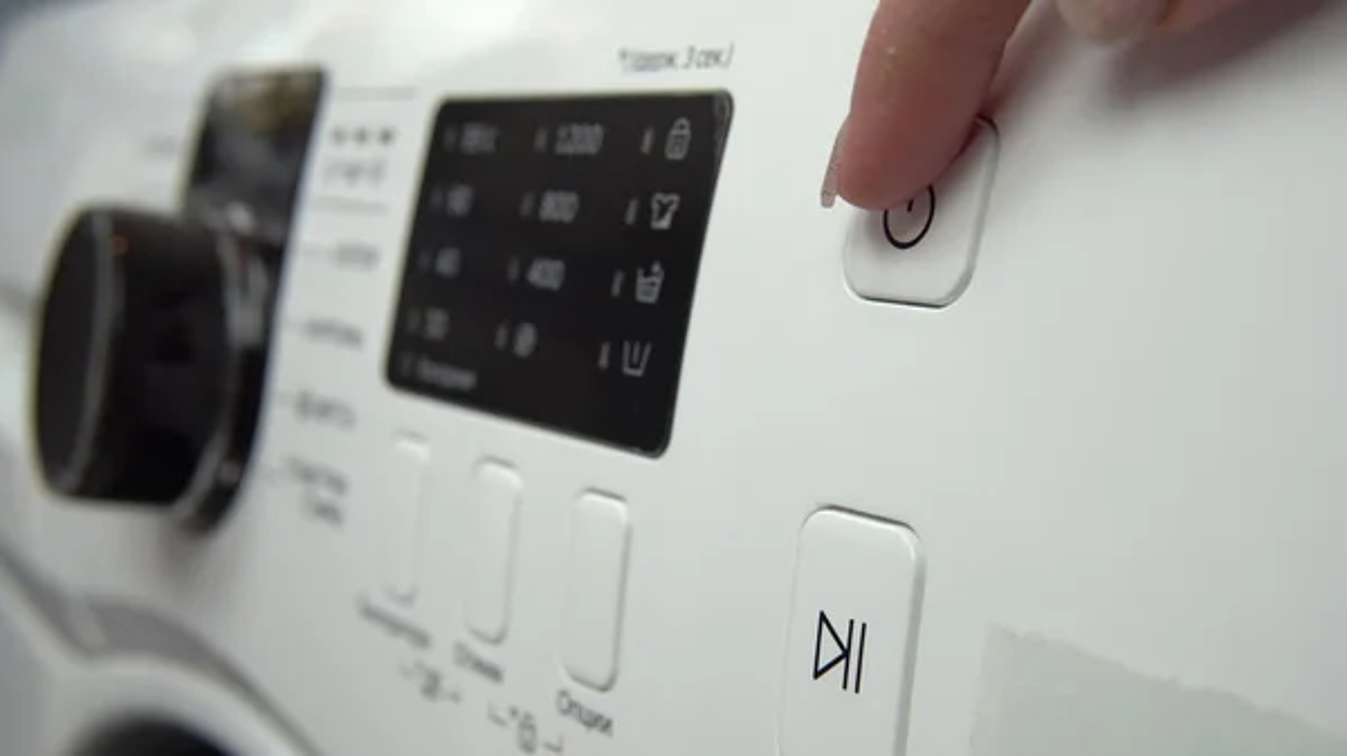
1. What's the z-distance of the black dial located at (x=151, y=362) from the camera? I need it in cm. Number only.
34.3
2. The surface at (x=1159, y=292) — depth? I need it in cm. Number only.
21.5
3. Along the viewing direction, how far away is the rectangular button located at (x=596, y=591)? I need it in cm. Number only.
26.7
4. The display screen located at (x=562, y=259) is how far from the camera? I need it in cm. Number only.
28.3
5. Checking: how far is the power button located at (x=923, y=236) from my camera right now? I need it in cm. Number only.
23.6
